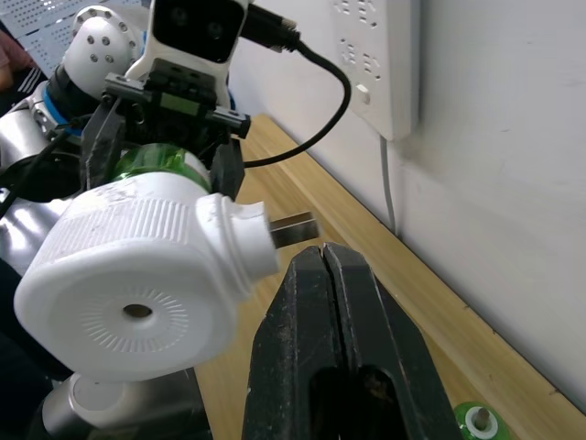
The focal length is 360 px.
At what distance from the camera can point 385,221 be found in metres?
0.50

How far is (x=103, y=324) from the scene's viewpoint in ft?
0.34

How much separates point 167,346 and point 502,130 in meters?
0.25

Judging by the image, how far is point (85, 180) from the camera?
144 mm

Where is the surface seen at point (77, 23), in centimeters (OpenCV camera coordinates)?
(-15.7, -14.0, 24.8)

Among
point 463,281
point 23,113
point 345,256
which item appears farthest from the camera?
point 463,281

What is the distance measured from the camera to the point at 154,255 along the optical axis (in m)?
0.09

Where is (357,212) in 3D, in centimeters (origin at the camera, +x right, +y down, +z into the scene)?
(9.0, -1.0, 52.6)

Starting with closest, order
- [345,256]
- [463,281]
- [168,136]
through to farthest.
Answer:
[345,256], [168,136], [463,281]

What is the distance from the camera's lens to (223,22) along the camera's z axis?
6.69 inches

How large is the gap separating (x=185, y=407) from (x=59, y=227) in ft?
1.23

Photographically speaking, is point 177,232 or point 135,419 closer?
point 177,232

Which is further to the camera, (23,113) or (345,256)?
(23,113)

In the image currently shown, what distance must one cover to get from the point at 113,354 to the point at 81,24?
24.6cm

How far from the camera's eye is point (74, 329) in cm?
10.0

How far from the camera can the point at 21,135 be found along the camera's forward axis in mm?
277

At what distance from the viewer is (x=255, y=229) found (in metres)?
0.11

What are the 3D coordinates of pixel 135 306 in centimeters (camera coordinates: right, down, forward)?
(-4.8, 2.6, 10.6)

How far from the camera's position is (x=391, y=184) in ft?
1.42

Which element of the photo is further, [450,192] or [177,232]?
[450,192]

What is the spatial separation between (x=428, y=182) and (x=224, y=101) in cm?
24.2

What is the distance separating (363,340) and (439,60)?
26.4 centimetres

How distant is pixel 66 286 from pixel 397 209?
40.9cm
